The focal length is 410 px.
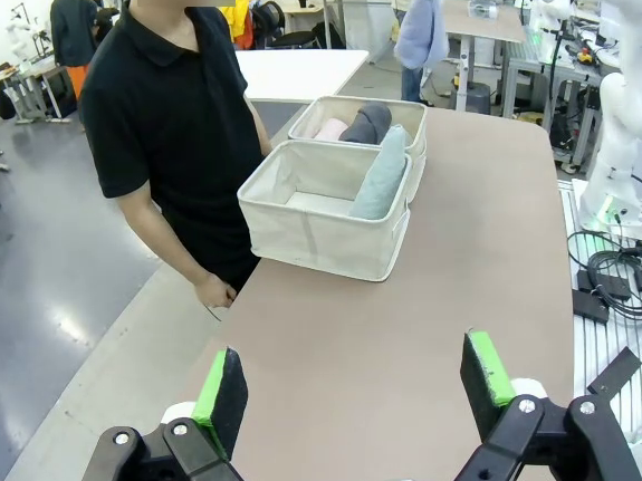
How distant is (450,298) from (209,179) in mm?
522

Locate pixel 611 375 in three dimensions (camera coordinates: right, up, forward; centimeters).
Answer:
(59.1, -27.5, 63.9)

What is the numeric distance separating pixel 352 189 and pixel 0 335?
2.174 m

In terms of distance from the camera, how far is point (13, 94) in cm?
361.9

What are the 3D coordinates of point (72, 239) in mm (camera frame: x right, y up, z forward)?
(-1617, 3, 2290)

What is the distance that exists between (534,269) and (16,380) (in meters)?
2.200

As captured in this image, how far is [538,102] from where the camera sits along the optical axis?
8.997 ft

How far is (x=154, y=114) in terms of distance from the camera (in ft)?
2.128

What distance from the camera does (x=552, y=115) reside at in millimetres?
2264

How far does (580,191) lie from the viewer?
106.3cm

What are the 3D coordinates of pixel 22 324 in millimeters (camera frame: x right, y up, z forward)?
(-1664, -477, 1799)

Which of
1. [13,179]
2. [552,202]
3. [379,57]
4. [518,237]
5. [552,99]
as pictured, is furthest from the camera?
[379,57]

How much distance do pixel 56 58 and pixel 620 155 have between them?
4.138m

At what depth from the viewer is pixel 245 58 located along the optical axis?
5.834 feet

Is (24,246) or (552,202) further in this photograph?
(24,246)

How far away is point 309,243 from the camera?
71.0 cm

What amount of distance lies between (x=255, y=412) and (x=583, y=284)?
30.74 inches

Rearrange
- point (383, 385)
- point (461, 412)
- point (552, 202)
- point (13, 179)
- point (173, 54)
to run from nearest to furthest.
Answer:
point (461, 412) < point (383, 385) < point (173, 54) < point (552, 202) < point (13, 179)

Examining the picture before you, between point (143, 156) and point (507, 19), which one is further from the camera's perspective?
point (507, 19)

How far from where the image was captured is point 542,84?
2.673 m

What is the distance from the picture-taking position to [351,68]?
5.023ft

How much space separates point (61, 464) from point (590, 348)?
183.8 centimetres

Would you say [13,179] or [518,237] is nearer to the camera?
[518,237]
